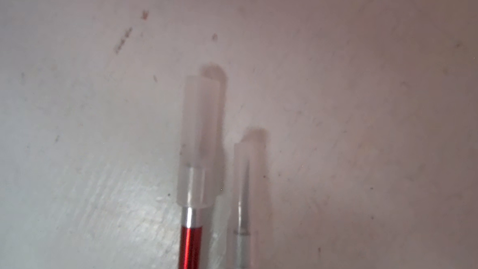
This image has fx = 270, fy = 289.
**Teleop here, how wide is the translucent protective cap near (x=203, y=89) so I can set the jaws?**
The translucent protective cap near (x=203, y=89) is roughly 13 mm across.

